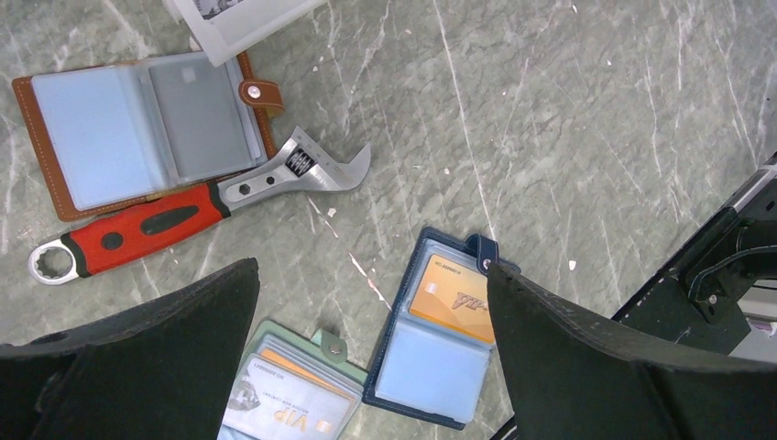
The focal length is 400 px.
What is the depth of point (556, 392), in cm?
8.8
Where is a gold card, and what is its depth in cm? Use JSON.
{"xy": [449, 302], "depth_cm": 34.2}
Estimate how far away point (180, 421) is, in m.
0.094
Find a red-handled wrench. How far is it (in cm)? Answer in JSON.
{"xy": [122, 237], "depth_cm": 27.9}
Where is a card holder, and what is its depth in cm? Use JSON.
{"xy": [173, 169], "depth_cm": 29.3}
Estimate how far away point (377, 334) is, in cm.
34.0
